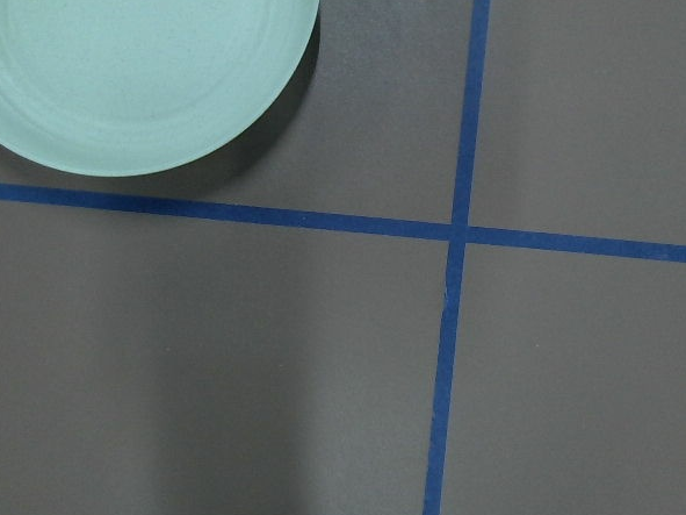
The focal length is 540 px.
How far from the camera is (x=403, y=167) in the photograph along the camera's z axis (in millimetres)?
320

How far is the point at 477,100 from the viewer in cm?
32.0

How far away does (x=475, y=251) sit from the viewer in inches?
12.62

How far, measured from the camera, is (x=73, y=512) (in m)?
0.322

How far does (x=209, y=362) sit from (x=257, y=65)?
17.6 centimetres

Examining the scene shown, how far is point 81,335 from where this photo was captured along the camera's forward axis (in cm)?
32.1

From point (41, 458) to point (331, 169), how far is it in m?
0.247

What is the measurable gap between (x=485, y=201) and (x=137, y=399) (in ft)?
0.788

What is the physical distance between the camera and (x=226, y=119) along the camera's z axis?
30.2 centimetres

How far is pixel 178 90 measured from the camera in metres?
0.315

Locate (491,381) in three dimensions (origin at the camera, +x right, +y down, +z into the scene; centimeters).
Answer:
(8.9, 7.5, 32.1)

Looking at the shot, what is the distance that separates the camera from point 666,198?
12.59 inches

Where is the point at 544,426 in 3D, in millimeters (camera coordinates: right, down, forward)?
(122, 102, 322)

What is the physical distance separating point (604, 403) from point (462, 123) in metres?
0.189

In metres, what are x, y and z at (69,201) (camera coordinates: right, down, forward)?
(-0.164, -0.033, 0.321)

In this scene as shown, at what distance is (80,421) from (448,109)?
28.9 centimetres

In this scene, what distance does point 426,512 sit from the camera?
0.322m

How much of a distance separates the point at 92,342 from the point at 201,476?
10.4cm
